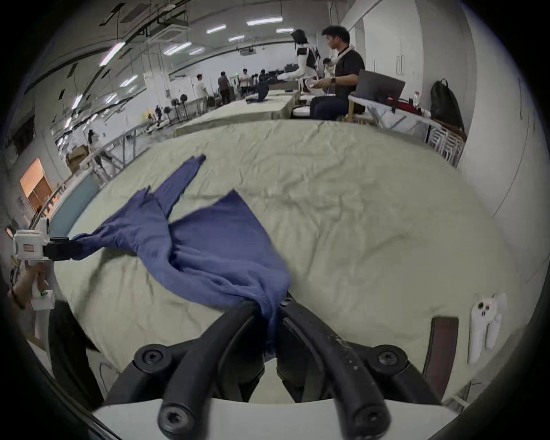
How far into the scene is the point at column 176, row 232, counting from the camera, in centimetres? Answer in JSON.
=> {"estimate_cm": 30.3}
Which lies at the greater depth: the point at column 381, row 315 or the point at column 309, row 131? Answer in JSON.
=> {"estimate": "point at column 309, row 131"}
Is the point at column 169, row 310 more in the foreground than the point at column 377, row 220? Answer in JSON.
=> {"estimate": true}
